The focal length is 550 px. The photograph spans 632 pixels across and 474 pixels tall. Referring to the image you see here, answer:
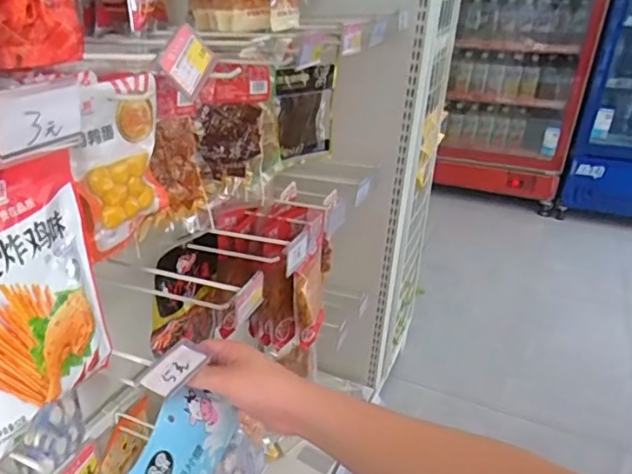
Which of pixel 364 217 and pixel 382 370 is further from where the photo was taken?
pixel 382 370

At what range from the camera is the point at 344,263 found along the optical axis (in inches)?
57.52

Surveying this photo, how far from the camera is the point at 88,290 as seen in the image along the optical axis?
0.472m

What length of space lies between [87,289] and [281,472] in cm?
85.3

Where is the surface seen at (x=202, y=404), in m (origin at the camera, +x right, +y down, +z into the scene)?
(-0.117, 0.172, 0.548)

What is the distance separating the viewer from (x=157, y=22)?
802 mm

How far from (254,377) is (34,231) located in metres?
0.244

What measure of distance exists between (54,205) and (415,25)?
95.7 cm

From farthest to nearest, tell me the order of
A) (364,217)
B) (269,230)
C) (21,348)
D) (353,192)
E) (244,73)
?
(364,217) → (353,192) → (269,230) → (244,73) → (21,348)

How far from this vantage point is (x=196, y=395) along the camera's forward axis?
0.549m

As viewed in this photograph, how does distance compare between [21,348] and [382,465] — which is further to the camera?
[382,465]

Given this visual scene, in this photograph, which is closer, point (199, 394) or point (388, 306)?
point (199, 394)

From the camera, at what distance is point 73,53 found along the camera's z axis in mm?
484

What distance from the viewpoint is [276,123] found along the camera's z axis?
42.11 inches

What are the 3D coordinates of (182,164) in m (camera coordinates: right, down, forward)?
(-0.181, -0.097, 0.724)

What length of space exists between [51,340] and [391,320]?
125.0 centimetres

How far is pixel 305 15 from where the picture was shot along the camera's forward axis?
1046 mm

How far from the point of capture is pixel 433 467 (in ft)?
1.647

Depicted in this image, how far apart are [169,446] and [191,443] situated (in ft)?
0.113

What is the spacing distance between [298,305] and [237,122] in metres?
0.374

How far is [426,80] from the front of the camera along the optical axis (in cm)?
149.0

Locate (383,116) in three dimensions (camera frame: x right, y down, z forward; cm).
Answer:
(14.3, -26.0, 121.4)

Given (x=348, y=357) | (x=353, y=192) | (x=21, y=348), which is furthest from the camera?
(x=348, y=357)
